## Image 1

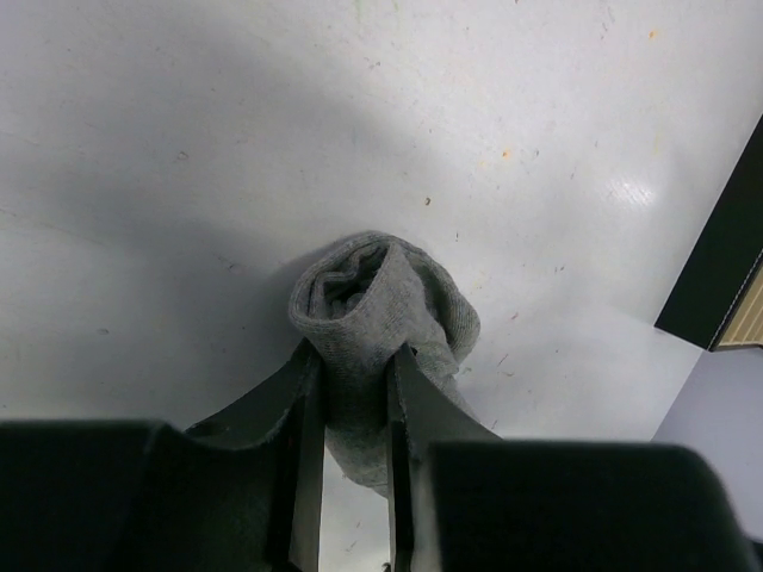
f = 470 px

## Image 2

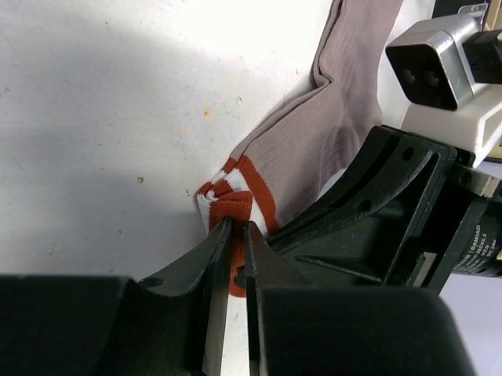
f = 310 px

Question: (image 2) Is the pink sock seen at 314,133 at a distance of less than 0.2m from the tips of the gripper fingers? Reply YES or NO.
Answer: YES

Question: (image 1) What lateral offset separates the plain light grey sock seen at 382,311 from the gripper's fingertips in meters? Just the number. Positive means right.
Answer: 0.007

